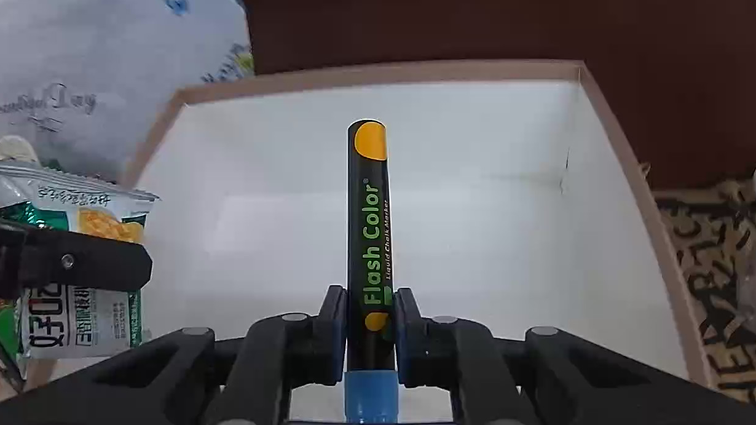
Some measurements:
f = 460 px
(1) To tow the brown board at column 701, row 33 toward the nearer side edge of the picture, do you pull it left?
Solution: no
(2) Imagine arms parked at each side of the frame. Which arm, right or left, would need to stretch less to reach the patterned cloth at column 715, row 227?
Solution: right
